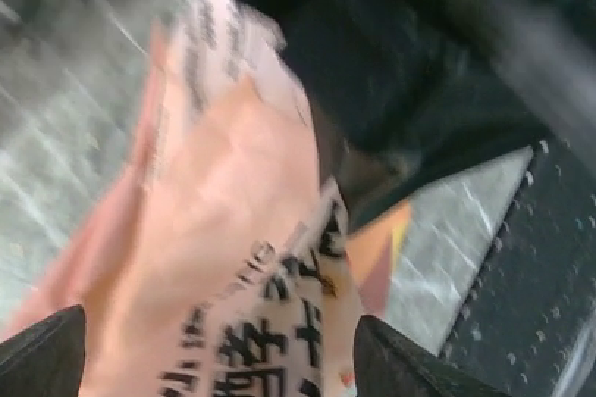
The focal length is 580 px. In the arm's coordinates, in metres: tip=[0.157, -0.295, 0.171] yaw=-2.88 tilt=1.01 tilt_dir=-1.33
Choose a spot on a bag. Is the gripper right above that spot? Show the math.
Bag: pixel (206, 268)
Where the gripper would land: (218, 325)
Offset right in the image ≈ -0.005 m
Offset up in the image ≈ 0.019 m
Image right, in the arm's axes = (cos(yaw), sin(yaw)) = (cos(-2.88), sin(-2.88)) = (-0.966, -0.259)
Image up, in the arm's axes = (-sin(yaw), cos(yaw)) = (0.259, -0.966)
Move = offset right * image right + offset up * image up = -0.005 * (-0.966, -0.259) + 0.019 * (0.259, -0.966) = (0.010, -0.017) m
Goal = tip + move = (0.157, -0.295) + (0.010, -0.017) = (0.167, -0.312) m
Distance to move = sqrt(0.010^2 + (-0.017)^2) = 0.01972 m
Lined up (within 0.02 m)? 0.01972 < 0.02, so yes
